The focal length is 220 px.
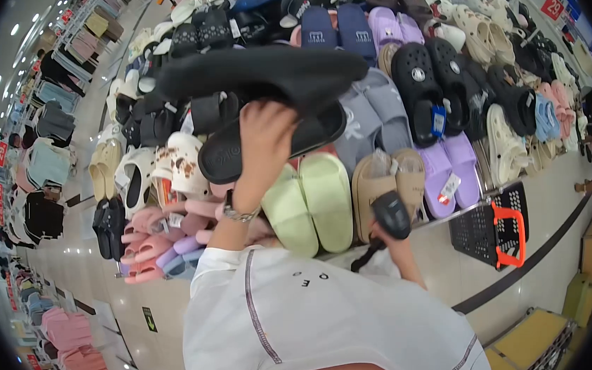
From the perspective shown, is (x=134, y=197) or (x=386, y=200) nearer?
(x=386, y=200)

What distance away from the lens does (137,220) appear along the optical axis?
1.782 ft

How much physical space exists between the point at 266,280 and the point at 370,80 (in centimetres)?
49.6

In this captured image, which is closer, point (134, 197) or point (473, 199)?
point (473, 199)

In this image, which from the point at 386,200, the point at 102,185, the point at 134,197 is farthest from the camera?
the point at 102,185

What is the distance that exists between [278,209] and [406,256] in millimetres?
294

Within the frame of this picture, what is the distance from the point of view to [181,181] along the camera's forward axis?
54.7 centimetres

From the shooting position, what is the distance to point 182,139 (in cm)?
52.7

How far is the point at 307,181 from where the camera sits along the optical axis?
0.50 m

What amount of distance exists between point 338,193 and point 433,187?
279 mm

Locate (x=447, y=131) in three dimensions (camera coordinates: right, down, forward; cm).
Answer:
(44.3, -15.2, 50.2)

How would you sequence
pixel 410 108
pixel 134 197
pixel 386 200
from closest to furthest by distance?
pixel 386 200 → pixel 410 108 → pixel 134 197

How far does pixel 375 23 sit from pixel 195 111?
581mm

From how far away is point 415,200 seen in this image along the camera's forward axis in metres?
0.47

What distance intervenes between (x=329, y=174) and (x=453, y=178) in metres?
0.38

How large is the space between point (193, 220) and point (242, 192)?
1.206 ft

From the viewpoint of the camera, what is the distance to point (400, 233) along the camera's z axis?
0.35 meters

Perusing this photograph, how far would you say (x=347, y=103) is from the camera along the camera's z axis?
45.4 cm

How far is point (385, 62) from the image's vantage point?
0.50 meters

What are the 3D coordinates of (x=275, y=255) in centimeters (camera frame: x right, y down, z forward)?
(-3.1, 10.7, 31.7)

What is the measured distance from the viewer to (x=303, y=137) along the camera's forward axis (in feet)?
1.09

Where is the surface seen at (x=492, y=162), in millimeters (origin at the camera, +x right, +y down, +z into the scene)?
(599, -61, 448)
